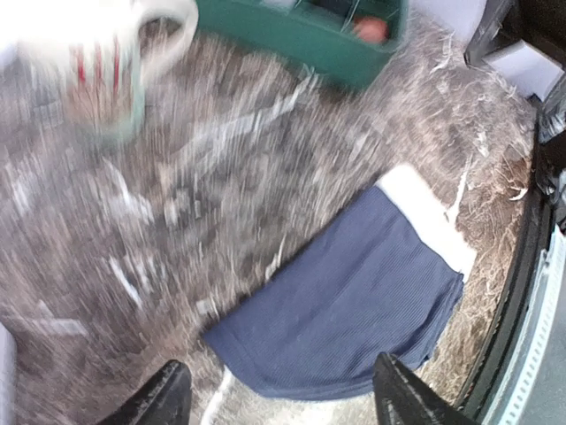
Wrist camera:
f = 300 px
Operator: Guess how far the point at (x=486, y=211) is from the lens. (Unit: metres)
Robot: ~0.31 metres
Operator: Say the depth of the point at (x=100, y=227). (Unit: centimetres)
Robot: ~23 centimetres
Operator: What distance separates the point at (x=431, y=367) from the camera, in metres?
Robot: ~0.24 metres
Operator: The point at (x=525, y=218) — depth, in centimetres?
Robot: ~33 centimetres
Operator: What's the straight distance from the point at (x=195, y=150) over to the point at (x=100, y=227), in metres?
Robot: ~0.11 metres
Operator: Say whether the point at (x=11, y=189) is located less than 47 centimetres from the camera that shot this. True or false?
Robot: true
